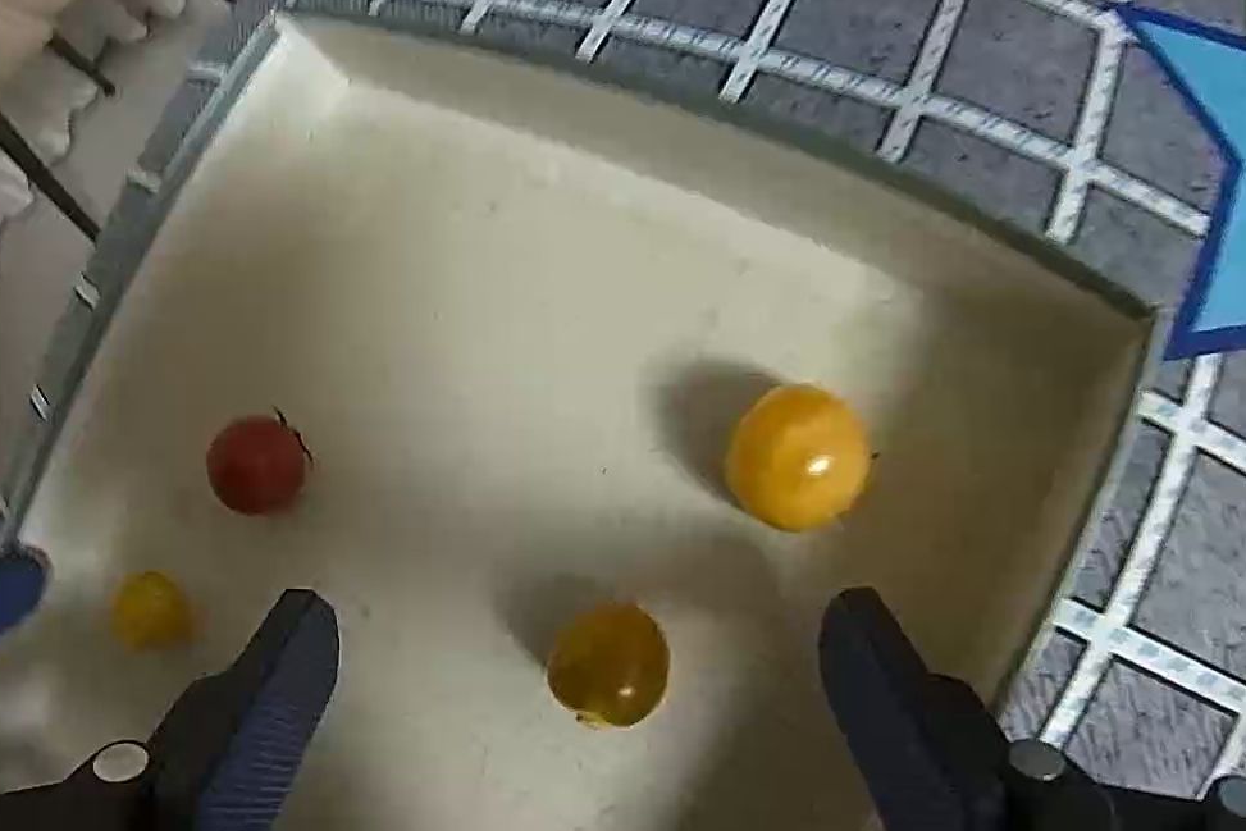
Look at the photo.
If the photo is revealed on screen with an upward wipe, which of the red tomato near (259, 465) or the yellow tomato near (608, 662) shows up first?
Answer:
the yellow tomato
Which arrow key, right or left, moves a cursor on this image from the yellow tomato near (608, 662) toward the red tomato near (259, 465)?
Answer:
left
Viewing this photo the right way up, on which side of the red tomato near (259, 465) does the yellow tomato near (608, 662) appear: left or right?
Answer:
right
